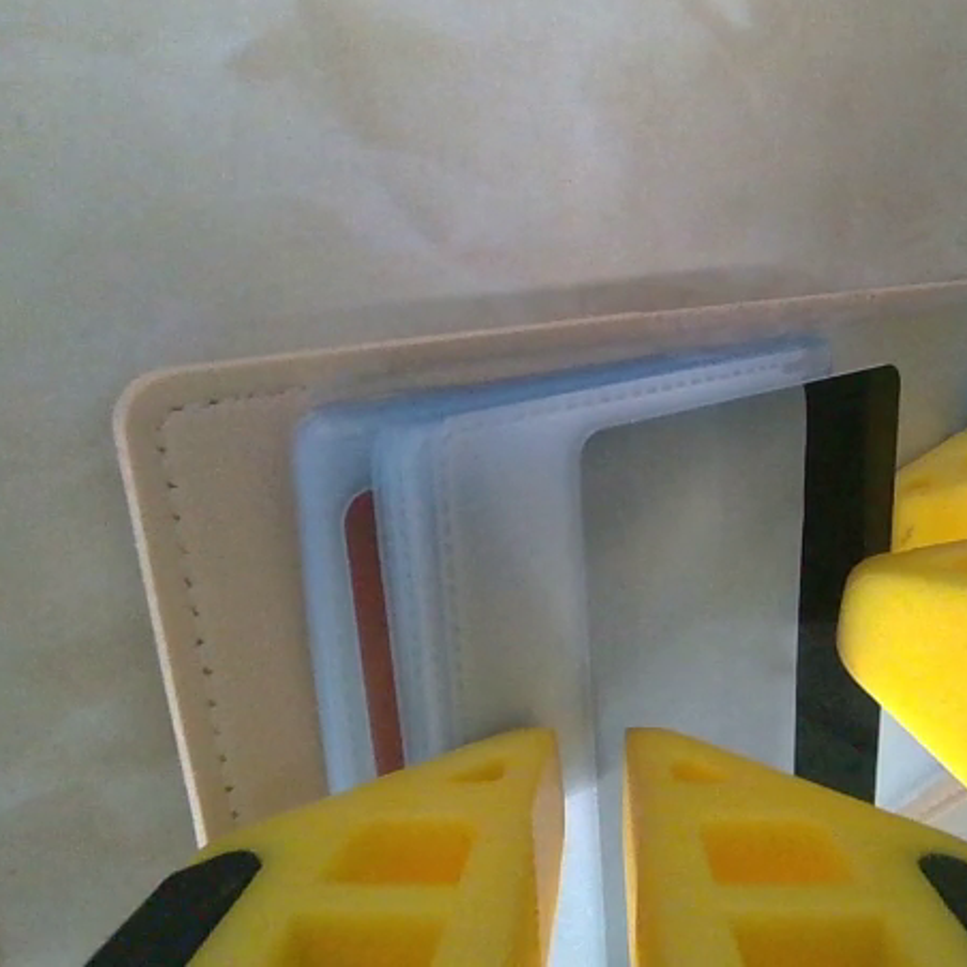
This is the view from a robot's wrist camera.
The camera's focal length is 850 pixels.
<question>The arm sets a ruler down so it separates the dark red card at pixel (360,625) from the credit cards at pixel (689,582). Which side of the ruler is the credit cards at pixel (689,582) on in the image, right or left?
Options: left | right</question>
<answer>right</answer>
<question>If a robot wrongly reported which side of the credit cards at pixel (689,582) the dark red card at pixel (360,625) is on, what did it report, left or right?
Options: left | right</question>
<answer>right</answer>
